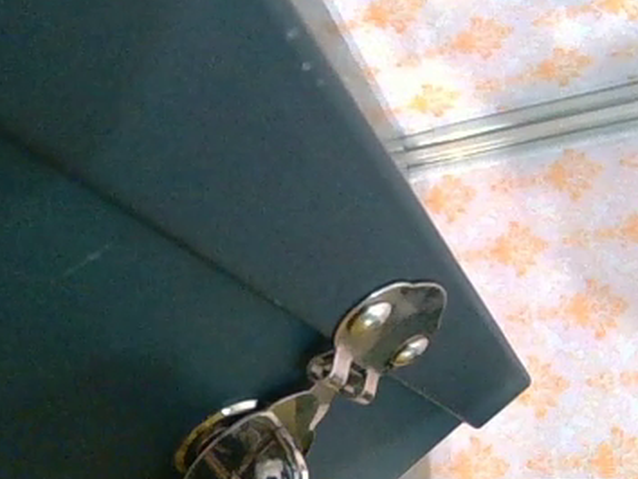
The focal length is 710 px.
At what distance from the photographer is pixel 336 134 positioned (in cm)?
6.3

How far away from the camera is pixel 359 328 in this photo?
83 mm

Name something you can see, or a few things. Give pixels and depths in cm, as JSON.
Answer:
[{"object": "small riveted hasp", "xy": [391, 325], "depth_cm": 8.7}]

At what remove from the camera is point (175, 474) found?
0.085 metres

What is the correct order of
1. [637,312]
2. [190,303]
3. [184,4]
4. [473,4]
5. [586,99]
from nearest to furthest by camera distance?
[184,4], [190,303], [473,4], [637,312], [586,99]

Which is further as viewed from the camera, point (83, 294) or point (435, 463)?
point (435, 463)

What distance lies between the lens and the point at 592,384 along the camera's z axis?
0.661m

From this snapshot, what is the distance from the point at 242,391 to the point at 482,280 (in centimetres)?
67.8

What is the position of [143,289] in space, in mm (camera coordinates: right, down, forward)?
(-16, 5, 64)

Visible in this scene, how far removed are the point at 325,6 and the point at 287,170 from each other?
527 millimetres

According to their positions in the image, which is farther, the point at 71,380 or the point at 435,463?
the point at 435,463

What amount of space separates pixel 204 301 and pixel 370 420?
0.199 ft

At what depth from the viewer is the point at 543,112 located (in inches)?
29.48

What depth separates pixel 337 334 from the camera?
0.082 m

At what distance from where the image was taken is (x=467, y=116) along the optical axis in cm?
76.9

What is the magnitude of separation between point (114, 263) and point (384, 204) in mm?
28

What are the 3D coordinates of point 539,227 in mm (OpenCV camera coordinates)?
(222, -11, 735)

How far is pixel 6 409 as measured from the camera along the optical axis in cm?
6.3
